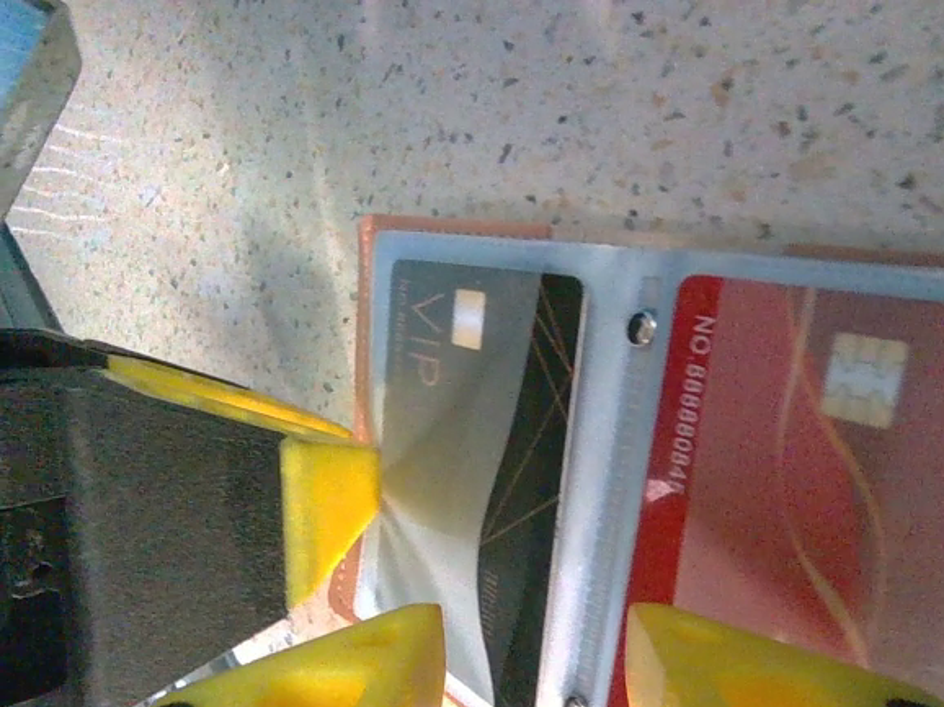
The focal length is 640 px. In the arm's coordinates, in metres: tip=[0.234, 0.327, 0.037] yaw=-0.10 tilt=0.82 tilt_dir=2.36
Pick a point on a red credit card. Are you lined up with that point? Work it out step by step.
Red credit card: pixel (843, 498)
Spot straight below the gripper: (617, 599)
Gap right in the image: about 0.036 m
Gap up in the image: about 0.020 m
Image right, in the arm's axes = (cos(yaw), sin(yaw)) = (cos(-0.10), sin(-0.10)) = (0.995, -0.100)
Image up, in the arm's axes = (-sin(yaw), cos(yaw)) = (0.100, 0.995)
Move = gap right * image right + gap up * image up = 0.036 * (0.995, -0.100) + 0.020 * (0.100, 0.995) = (0.038, 0.016) m
Target = tip + move = (0.234, 0.327) + (0.038, 0.016) = (0.272, 0.343) m
Distance to move = sqrt(0.038^2 + 0.016^2) = 0.041 m
Lined up (within 0.02 m)? 0.041 >= 0.02, so no
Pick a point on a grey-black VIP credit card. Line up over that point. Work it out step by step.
Grey-black VIP credit card: pixel (480, 338)
Spot straight below the gripper: (617, 599)
Gap right in the image: about -0.030 m
Gap up in the image: about 0.047 m
Image right, in the arm's axes = (cos(yaw), sin(yaw)) = (cos(-0.10), sin(-0.10)) = (0.995, -0.100)
Image up, in the arm's axes = (-sin(yaw), cos(yaw)) = (0.100, 0.995)
Move = gap right * image right + gap up * image up = -0.030 * (0.995, -0.100) + 0.047 * (0.100, 0.995) = (-0.025, 0.050) m
Target = tip + move = (0.234, 0.327) + (-0.025, 0.050) = (0.209, 0.377) m
Distance to move = sqrt((-0.025)^2 + 0.050^2) = 0.056 m
Lined up to begin with (within 0.02 m)? 0.056 >= 0.02, so no
